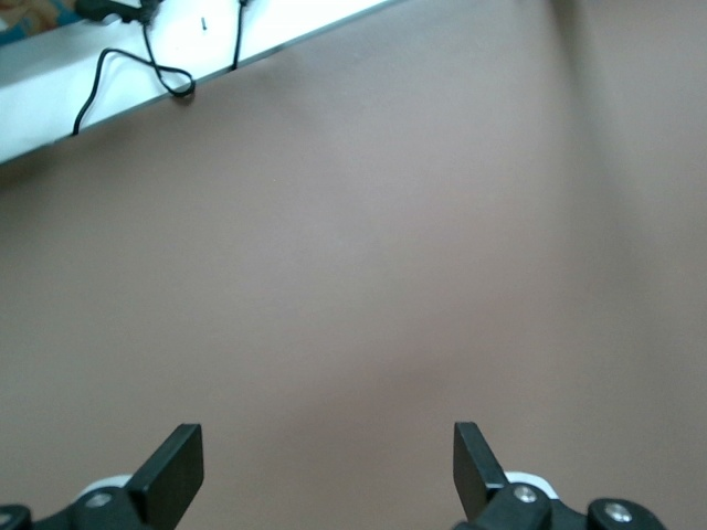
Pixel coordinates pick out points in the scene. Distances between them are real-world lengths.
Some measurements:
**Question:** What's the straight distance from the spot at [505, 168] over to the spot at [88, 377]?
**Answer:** About 62.2 centimeters.

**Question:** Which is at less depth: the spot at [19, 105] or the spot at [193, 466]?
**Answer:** The spot at [193, 466].

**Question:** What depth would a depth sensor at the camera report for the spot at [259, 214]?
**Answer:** About 57.2 centimeters.

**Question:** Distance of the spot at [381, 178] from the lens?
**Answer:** About 58.3 centimeters.

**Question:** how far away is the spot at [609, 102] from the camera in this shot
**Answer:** About 60.6 centimeters.

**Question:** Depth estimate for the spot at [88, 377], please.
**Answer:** About 55.0 centimeters.

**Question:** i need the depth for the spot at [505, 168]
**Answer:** About 59.3 centimeters.

